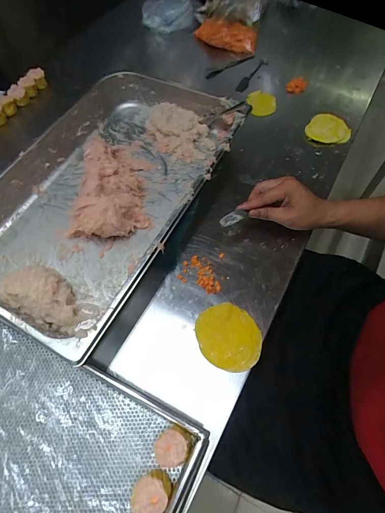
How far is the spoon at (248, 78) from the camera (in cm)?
72.6
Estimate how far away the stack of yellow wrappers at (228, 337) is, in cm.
42.5
